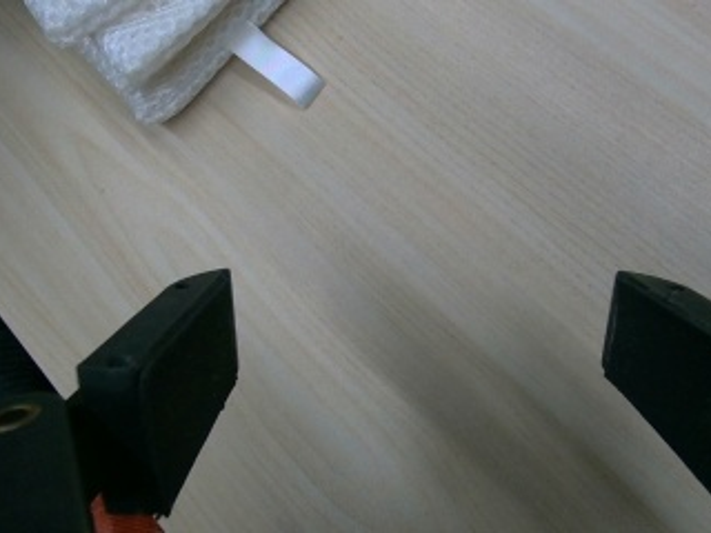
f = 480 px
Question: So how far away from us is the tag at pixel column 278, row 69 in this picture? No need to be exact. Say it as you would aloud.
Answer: Fifteen centimetres.

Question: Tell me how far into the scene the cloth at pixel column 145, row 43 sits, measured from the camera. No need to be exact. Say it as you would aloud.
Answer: Sixteen centimetres.

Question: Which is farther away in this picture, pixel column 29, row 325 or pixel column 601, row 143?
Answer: Pixel column 29, row 325.

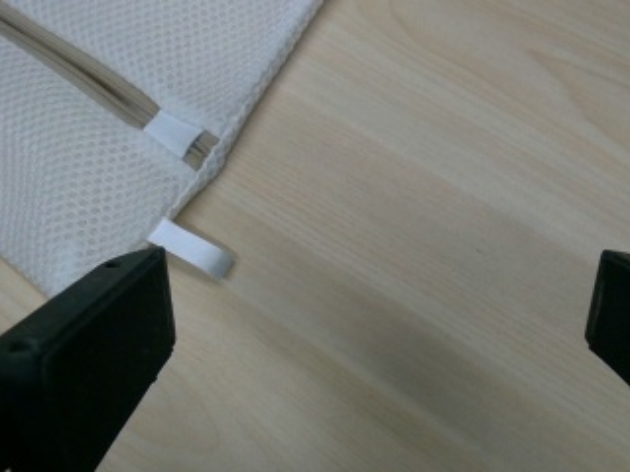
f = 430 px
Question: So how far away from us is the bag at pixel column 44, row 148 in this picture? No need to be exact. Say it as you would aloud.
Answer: Nineteen centimetres.

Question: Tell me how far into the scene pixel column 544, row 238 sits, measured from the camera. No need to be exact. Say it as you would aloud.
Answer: Sixteen centimetres.

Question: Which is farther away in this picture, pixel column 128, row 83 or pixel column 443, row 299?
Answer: Pixel column 128, row 83.

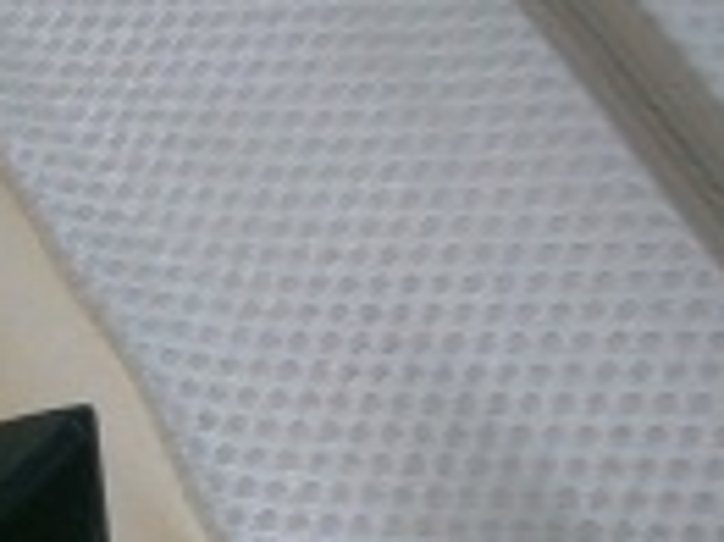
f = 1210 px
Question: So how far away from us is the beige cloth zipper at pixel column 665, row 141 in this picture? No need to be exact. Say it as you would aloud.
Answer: Sixteen centimetres.

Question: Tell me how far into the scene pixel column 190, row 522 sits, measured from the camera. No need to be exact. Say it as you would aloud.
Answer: Sixteen centimetres.

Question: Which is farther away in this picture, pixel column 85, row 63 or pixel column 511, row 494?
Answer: Pixel column 85, row 63.

